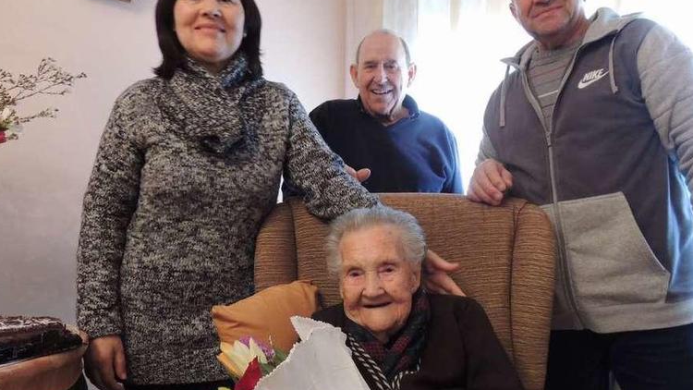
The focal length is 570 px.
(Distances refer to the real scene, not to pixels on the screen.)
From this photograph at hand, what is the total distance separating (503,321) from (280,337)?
0.52 meters

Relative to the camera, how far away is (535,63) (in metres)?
1.50

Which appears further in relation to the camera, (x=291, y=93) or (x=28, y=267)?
(x=28, y=267)

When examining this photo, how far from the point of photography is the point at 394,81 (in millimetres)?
1963

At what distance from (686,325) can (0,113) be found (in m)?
1.77

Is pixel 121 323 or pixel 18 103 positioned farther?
pixel 18 103

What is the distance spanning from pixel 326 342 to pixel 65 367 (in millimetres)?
511

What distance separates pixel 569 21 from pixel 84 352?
135cm

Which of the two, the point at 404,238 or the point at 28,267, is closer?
the point at 404,238

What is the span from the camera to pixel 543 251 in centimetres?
130

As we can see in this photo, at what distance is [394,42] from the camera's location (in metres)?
1.99

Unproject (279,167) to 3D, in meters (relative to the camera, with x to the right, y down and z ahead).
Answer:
(-0.16, -0.07, 1.37)

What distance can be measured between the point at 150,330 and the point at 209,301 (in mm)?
135

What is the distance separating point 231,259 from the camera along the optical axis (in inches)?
52.2

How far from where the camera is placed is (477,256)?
140 centimetres

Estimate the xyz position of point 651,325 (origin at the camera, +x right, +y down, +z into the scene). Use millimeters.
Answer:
(681, 291, 1260)

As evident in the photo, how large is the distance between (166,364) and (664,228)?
1134 mm

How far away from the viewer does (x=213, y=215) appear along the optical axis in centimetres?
128

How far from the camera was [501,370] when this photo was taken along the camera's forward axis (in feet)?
3.83

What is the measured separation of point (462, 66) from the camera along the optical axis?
7.91ft

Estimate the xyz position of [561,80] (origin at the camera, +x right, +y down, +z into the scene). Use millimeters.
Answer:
(531, -282, 1392)
